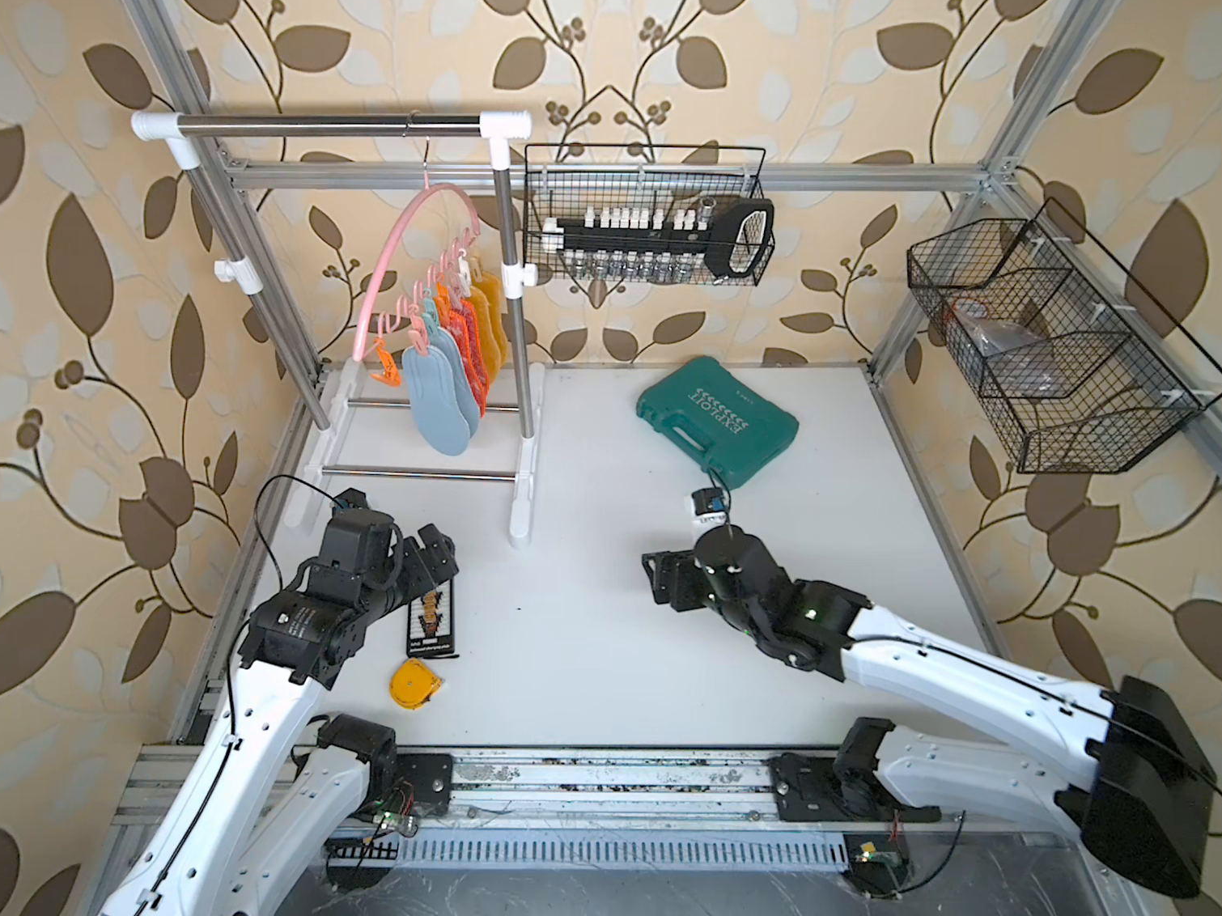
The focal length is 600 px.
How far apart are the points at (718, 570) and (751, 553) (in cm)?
3.9
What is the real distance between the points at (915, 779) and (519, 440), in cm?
70.9
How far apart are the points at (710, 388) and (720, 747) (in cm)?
60.1
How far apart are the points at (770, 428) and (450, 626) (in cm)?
64.3
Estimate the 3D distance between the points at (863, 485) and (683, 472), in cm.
31.4
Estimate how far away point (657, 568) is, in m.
0.729
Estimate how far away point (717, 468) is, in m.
1.014
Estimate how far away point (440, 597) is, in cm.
90.7
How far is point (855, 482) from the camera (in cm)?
104.9
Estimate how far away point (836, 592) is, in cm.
58.6
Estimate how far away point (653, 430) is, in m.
1.119
